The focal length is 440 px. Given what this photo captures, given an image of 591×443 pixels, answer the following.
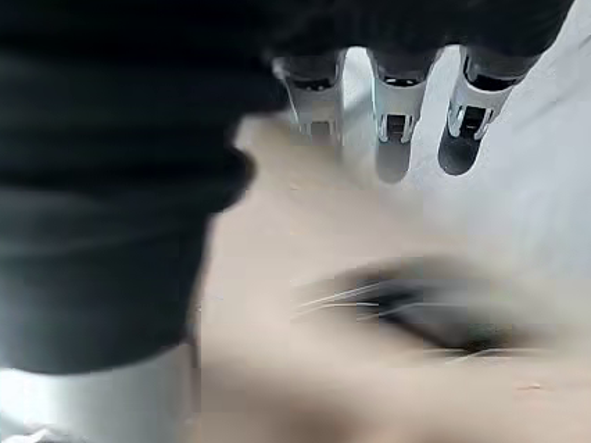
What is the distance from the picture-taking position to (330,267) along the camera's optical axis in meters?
0.116

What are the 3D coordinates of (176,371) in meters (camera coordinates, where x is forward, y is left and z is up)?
(0.083, 0.023, -0.029)

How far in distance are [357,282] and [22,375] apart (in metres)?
0.074

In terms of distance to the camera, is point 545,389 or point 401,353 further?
point 401,353

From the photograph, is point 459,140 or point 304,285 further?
point 459,140

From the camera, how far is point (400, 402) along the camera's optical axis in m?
0.125

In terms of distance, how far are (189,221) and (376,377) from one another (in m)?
0.089

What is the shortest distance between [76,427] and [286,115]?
0.346 feet

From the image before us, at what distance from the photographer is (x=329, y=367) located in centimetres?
13.4

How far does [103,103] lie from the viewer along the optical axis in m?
0.054

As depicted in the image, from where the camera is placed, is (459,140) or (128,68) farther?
(459,140)

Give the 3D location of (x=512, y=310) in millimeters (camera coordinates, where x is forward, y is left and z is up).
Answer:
(96, -49, -20)

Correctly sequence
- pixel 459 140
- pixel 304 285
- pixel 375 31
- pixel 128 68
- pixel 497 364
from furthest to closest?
pixel 459 140 > pixel 304 285 > pixel 497 364 > pixel 375 31 > pixel 128 68

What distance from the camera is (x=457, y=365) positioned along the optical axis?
110mm

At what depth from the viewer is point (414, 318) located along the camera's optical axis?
11.0 centimetres

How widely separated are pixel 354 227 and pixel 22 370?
7.5cm

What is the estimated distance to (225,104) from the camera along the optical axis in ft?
0.197

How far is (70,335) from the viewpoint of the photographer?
0.067m

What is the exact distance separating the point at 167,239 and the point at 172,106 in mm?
19

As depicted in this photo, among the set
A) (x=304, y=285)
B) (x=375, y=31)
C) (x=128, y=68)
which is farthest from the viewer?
(x=304, y=285)

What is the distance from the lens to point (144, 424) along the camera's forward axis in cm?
7.9

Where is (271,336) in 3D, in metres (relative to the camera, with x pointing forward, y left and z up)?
(0.133, 0.008, -0.036)
